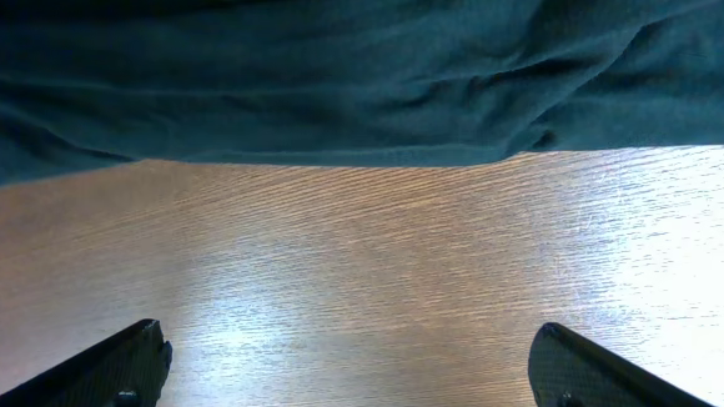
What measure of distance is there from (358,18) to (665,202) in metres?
0.166

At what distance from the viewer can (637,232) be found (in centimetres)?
19.9

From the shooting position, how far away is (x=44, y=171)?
10.40 inches

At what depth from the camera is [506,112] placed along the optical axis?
7.28 inches

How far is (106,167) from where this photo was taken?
10.27 inches

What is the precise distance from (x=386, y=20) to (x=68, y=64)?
18.6 centimetres

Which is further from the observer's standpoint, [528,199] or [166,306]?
[166,306]

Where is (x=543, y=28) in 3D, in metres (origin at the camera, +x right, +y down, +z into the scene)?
(0.076, -0.074, 0.170)

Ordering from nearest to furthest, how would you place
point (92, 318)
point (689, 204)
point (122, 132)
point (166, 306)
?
point (689, 204) < point (122, 132) < point (166, 306) < point (92, 318)

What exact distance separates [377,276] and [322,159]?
0.078m

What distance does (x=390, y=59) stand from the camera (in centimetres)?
18.7

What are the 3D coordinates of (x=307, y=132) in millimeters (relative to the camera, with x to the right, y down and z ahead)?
(-29, -37, 213)

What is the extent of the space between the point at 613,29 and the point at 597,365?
0.470 ft

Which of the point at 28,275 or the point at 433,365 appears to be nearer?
the point at 433,365

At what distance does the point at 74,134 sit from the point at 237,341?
174 mm

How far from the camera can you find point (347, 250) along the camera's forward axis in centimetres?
24.1

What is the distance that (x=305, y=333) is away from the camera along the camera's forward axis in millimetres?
273

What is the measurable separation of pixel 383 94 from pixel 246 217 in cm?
11.6

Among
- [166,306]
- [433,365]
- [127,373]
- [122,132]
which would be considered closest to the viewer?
[127,373]

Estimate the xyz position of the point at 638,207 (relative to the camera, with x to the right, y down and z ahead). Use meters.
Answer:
(0.131, 0.002, 0.195)

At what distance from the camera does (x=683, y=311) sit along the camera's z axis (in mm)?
208

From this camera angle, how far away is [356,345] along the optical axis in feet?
0.871

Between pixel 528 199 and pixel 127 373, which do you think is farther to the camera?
pixel 528 199
